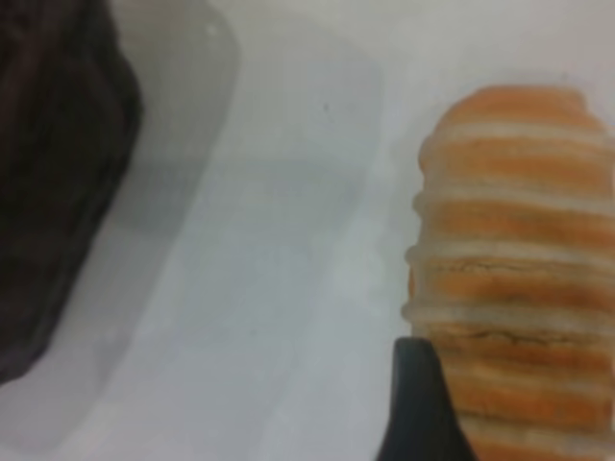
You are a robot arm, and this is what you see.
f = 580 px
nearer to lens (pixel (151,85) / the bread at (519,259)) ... The bread at (519,259)
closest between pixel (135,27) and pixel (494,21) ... Pixel (494,21)
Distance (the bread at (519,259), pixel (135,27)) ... 0.21 m
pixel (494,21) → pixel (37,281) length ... 0.20 m
